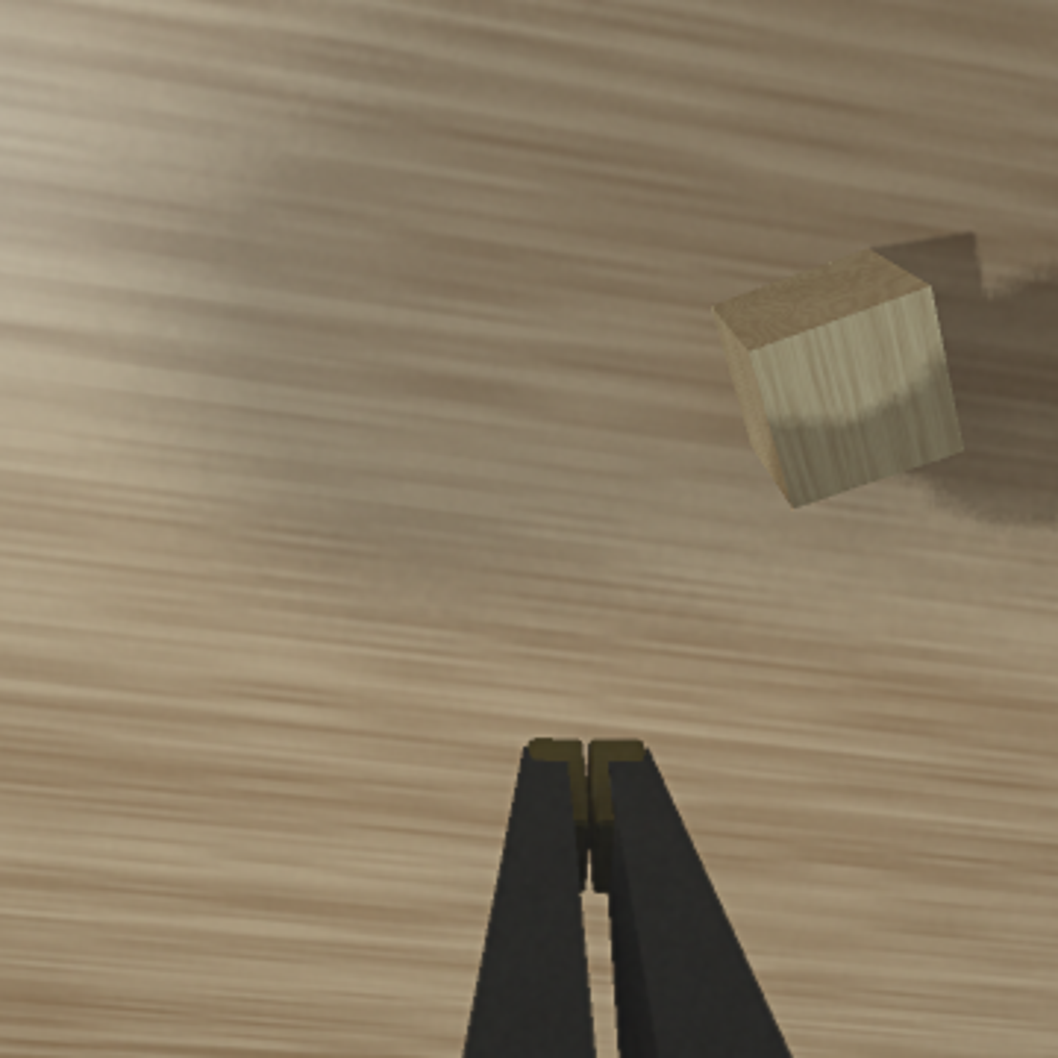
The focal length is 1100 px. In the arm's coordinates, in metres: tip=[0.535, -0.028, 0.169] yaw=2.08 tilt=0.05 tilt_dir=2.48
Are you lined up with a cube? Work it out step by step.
Cube: pixel (839, 374)
Spot straight below the gripper: (533, 457)
Error right in the picture ≈ 0.058 m
Error up in the picture ≈ 0.032 m
Picture right, in the arm's axes = (cos(yaw), sin(yaw)) = (cos(2.08), sin(2.08)) = (-0.487, 0.873)
Picture up, in the arm's axes = (-sin(yaw), cos(yaw)) = (-0.873, -0.487)
Move = error right × picture right + error up × picture up = 0.058 × (-0.487, 0.873) + 0.032 × (-0.873, -0.487) = (-0.056, 0.035) m
Target = tip + move = (0.535, -0.028) + (-0.056, 0.035) = (0.479, 0.007) m
Length of the move = √((-0.056)² + 0.035²) = 0.066 m
Lined up (within 0.02 m)? 0.066 ≥ 0.02, so no
